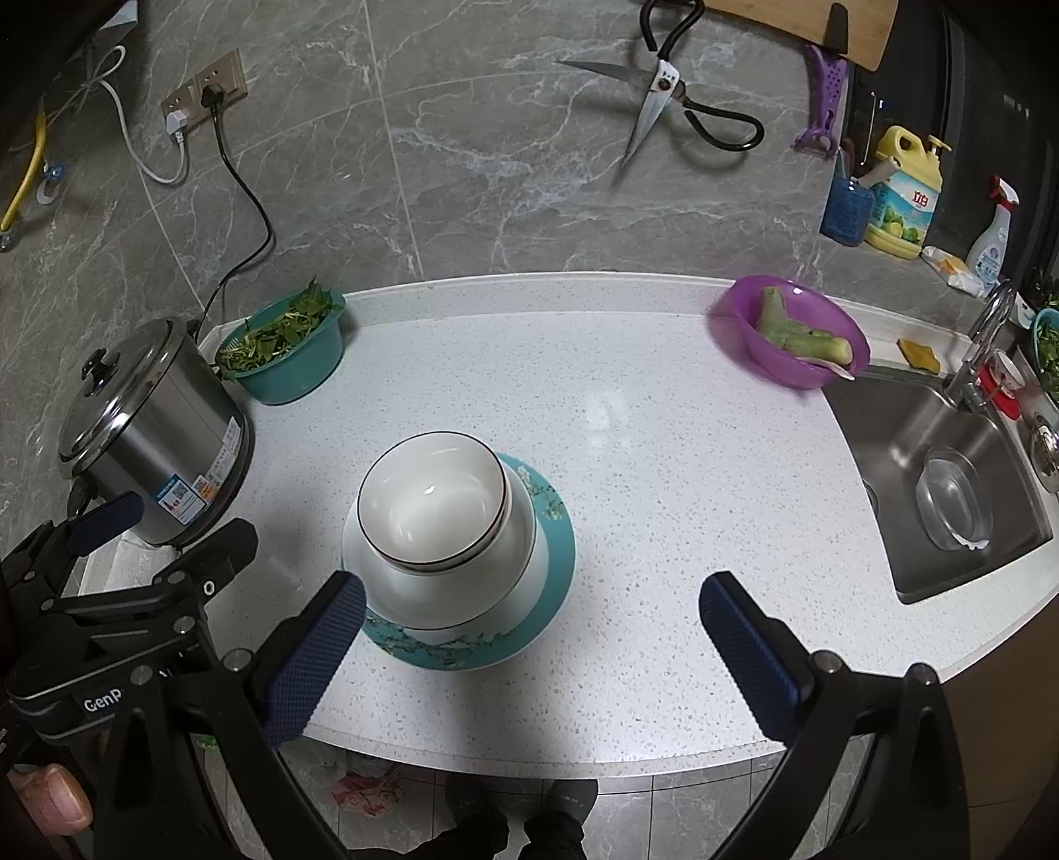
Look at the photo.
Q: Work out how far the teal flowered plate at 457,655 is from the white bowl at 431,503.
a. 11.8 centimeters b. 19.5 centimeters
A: a
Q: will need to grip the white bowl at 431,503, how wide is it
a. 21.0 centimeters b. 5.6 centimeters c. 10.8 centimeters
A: c
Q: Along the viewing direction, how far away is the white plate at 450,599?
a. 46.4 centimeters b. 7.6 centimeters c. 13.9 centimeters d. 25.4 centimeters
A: d
